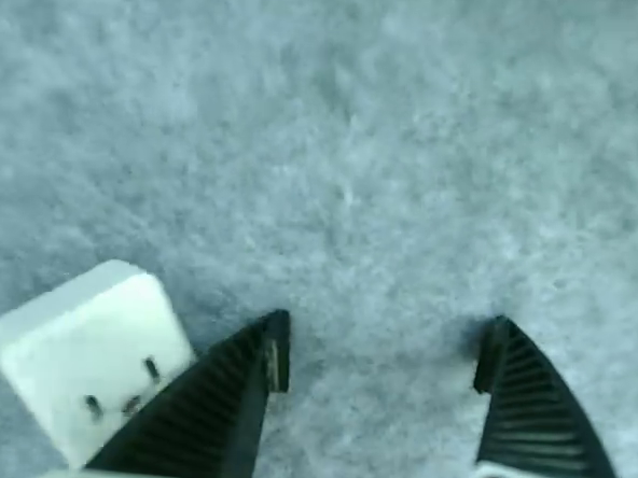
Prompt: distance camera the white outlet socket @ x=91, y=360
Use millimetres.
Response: 96 mm

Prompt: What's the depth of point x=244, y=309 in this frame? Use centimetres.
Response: 11.0 cm

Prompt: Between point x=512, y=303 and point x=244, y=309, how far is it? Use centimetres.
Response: 6.1 cm

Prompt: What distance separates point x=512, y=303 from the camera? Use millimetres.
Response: 110 mm

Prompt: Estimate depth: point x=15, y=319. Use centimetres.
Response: 9.8 cm

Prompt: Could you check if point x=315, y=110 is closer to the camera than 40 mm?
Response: nope

